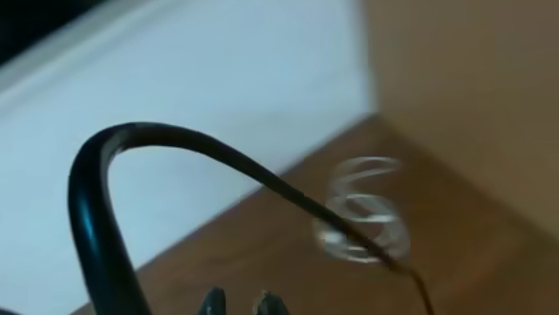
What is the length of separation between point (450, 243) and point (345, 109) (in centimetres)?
29.1

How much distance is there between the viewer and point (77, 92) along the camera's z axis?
505mm

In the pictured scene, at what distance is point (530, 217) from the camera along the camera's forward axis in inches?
23.77

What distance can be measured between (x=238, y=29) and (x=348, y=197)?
31.1cm

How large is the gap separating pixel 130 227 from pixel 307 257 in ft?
0.908

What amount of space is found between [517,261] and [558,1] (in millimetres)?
324

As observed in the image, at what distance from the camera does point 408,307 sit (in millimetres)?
569

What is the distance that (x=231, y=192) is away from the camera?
2.402 ft

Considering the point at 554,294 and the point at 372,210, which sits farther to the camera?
the point at 372,210

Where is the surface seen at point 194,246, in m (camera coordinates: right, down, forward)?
(-0.144, 0.150, 0.710)

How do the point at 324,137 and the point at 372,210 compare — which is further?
the point at 324,137

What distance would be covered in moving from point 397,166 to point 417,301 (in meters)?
0.226

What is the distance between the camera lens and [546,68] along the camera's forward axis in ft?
1.494

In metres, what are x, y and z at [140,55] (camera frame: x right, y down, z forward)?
(-0.174, -0.127, 0.525)

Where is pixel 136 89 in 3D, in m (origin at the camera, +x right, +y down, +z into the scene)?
(-0.186, -0.087, 0.544)

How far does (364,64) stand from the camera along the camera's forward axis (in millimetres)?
746

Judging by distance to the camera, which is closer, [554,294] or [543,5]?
[543,5]

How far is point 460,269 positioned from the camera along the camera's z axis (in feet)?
1.926

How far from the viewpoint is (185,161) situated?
0.644 metres

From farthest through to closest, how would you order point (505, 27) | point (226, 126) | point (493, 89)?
point (226, 126), point (493, 89), point (505, 27)

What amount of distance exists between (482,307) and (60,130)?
569 millimetres

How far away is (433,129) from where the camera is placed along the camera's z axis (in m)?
0.678

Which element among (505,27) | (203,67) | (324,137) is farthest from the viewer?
(324,137)
